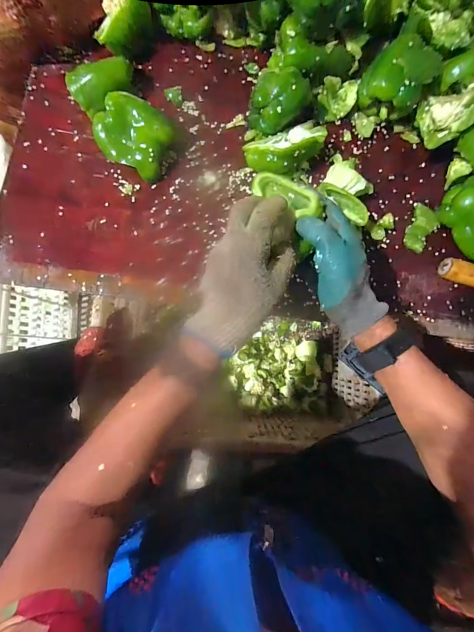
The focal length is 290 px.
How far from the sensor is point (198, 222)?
17.25 inches

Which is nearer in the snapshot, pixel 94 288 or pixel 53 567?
pixel 53 567

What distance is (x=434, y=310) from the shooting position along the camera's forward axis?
0.43 m

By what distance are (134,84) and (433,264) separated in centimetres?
53.9

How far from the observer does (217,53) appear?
0.47 m

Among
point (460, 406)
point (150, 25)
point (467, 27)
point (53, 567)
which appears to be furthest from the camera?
point (150, 25)

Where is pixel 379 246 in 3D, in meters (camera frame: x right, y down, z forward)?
(0.217, -0.106, 0.440)

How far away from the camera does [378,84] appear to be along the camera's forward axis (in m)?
0.40

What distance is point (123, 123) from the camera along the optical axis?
413mm

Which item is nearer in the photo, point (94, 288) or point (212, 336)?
point (212, 336)

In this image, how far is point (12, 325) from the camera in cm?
55.8

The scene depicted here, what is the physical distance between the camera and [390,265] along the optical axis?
440 mm

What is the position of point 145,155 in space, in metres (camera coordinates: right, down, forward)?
(-0.132, -0.232, 0.418)

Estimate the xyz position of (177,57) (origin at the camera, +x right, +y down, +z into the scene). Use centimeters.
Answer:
(-9.7, -42.2, 47.2)

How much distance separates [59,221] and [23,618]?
439 mm

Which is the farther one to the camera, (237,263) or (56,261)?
(56,261)

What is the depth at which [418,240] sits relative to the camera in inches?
17.02

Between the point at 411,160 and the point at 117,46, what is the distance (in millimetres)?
491

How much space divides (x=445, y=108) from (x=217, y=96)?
0.33 meters

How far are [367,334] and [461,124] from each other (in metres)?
0.34

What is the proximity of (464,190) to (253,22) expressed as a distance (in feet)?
1.34

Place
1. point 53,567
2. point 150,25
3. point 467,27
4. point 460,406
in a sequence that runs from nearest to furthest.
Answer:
point 53,567, point 460,406, point 467,27, point 150,25

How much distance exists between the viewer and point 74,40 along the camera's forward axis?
45.2 cm
